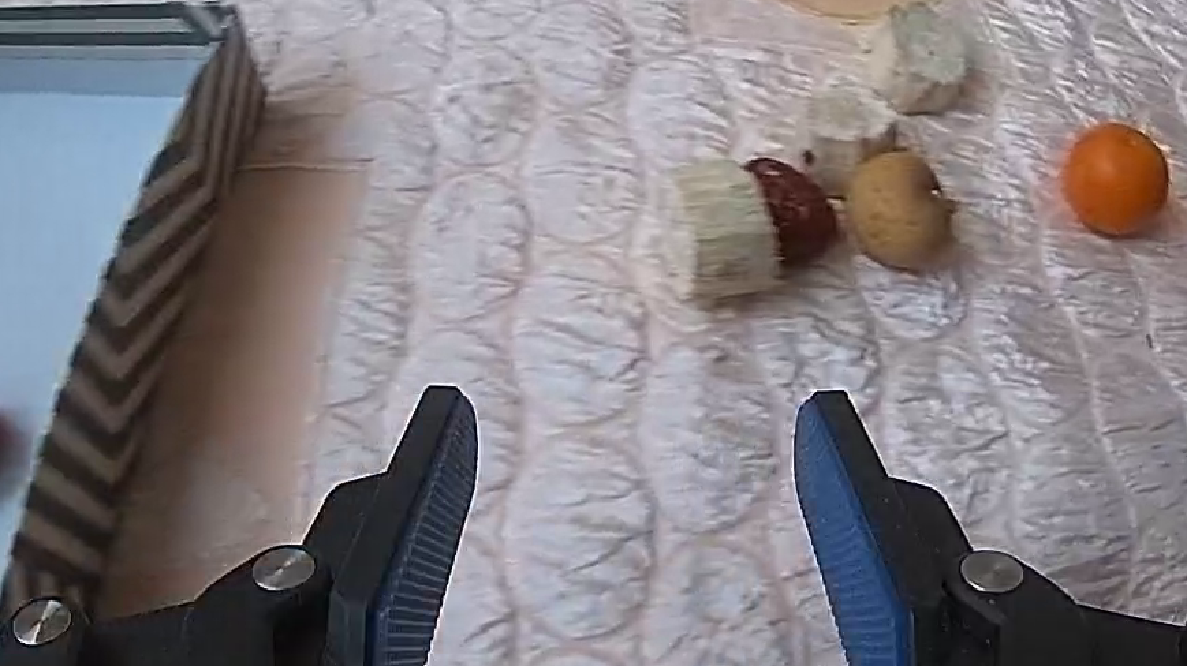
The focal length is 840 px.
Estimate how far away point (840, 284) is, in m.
0.202
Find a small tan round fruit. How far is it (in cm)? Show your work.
Position in the image: (896, 205)
Edge pixels: (894, 267), (904, 151)
Size in the image = sqrt((904 - 894)^2 + (267 - 151)^2) = 116 px
Physical size: about 2.8 cm
Depth = focal length * physical size / size in the image = 840 * 2.8 / 116 = 20.3 cm
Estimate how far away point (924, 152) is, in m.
0.231
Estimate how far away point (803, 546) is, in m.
0.163
